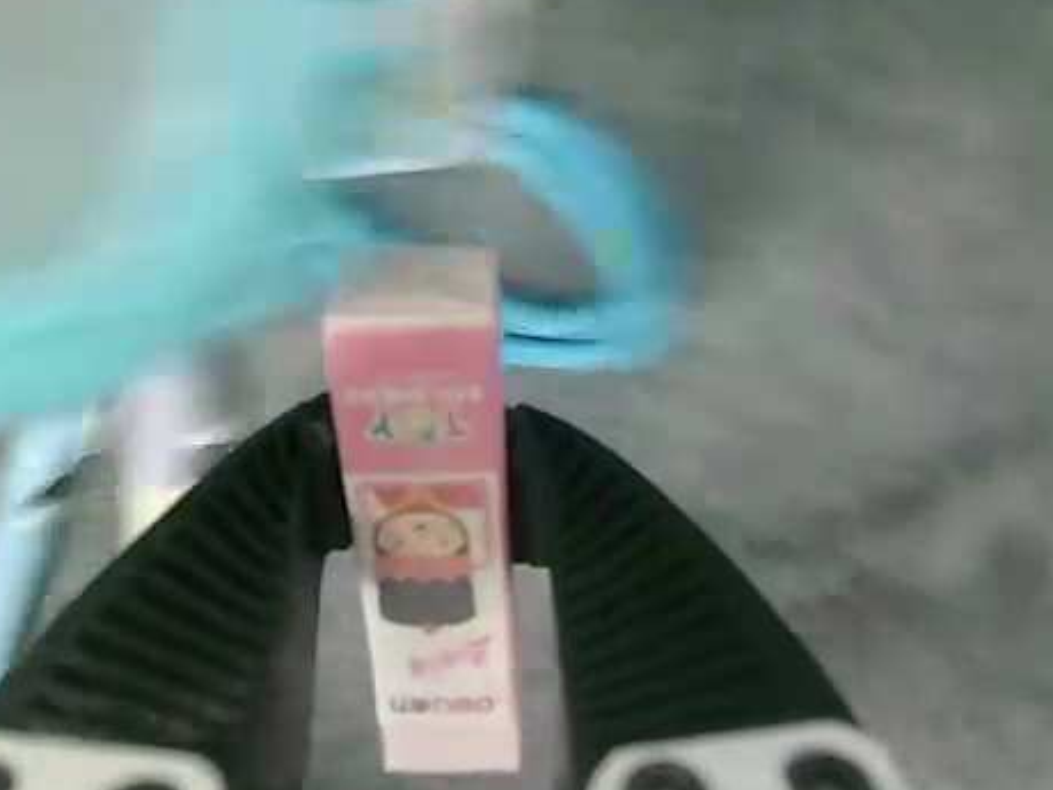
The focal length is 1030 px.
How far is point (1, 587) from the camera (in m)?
0.226
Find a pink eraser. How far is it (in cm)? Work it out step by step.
Position in the image: (415, 562)
Edges: (350, 520), (507, 506)
Size in the image = √((507 − 350)² + (520 − 506)²) = 158 px
True size ≈ 1.9 cm
Distance from the camera = focal length × true size / size in the image = 1030 × 1.9 / 158 = 12.4 cm
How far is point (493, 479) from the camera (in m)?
0.120
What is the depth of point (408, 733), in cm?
14.0
